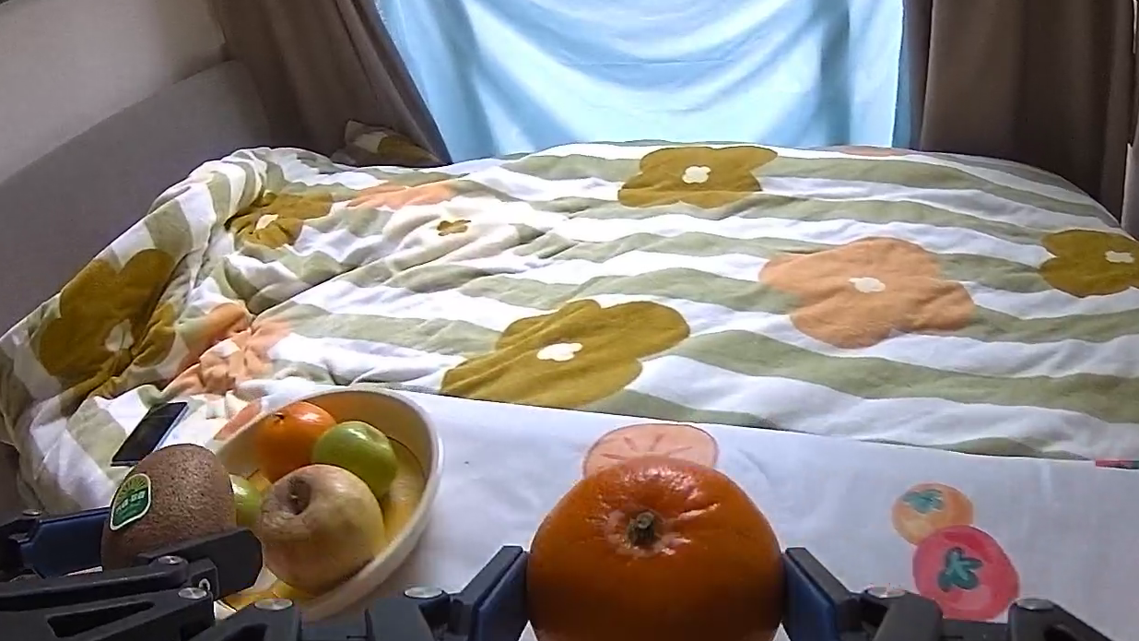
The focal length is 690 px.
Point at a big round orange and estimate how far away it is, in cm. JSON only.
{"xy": [651, 569], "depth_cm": 11.7}
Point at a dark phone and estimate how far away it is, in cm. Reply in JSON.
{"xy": [150, 432], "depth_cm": 81.9}
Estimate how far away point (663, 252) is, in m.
1.014
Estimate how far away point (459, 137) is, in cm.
173.2
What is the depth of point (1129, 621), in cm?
27.9
